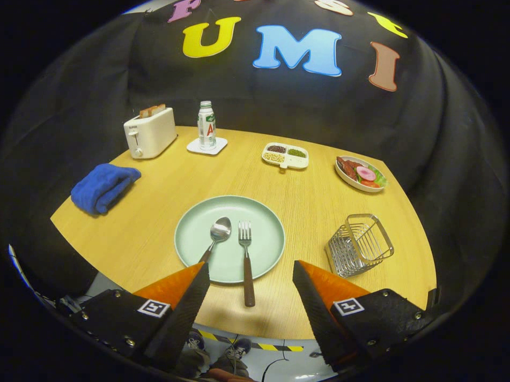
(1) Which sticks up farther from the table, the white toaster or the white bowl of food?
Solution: the white toaster
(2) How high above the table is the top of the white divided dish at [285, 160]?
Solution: 0.016 m
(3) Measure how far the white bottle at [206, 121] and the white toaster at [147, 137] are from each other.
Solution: 0.214 m
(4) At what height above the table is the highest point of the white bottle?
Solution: 0.194 m
